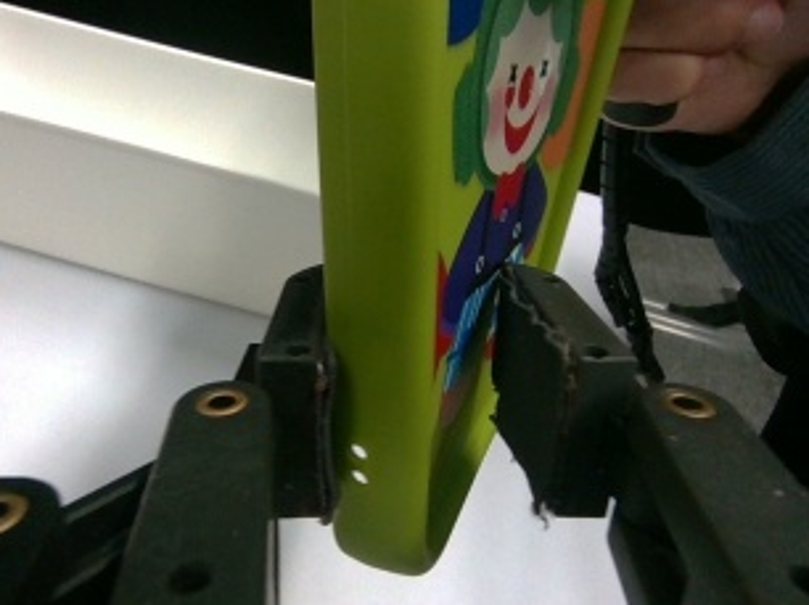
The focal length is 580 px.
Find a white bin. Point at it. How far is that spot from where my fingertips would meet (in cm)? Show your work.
Where the fingertips would meet: pixel (416, 332), depth ~ 11.4 cm
White bin: pixel (104, 149), depth ~ 25.0 cm
Ahead = object depth - fingertip depth = 25.0 - 11.4 = 13.6 cm
Right of the fingertips ~ -12.5 cm
Down from the fingertips ~ -7.1 cm
Straight-line distance = sqrt(ahead**2 + right**2 + down**2) = sqrt(13.6**2 + (-12.5)**2 + (-7.1)**2) = 19.8 cm
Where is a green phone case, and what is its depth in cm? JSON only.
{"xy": [456, 136], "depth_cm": 7.3}
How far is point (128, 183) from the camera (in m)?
0.262
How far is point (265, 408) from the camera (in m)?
0.073
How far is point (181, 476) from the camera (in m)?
0.061
